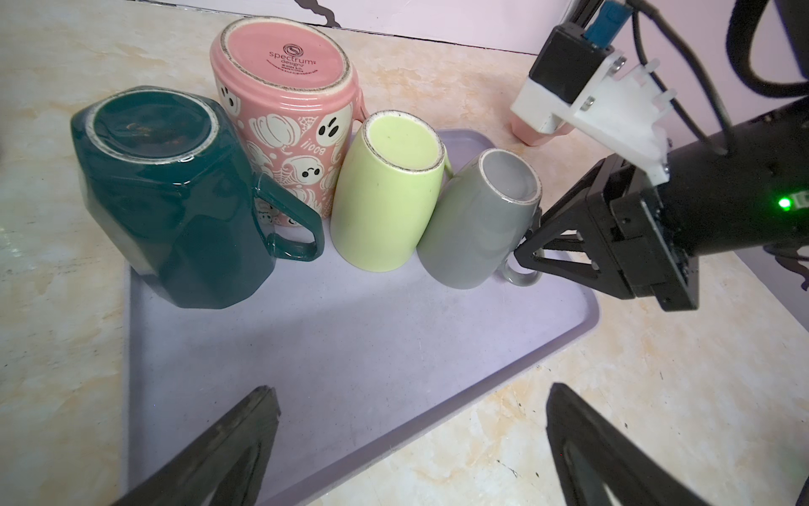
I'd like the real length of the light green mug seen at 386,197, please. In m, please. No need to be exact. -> 0.12 metres
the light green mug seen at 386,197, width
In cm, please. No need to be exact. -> 7 centimetres
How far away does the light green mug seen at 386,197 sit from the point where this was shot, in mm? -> 185 millimetres
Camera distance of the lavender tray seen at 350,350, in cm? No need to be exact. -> 21 centimetres
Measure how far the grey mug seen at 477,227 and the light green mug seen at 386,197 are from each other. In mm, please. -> 69 millimetres
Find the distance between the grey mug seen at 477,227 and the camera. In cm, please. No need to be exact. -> 20 centimetres
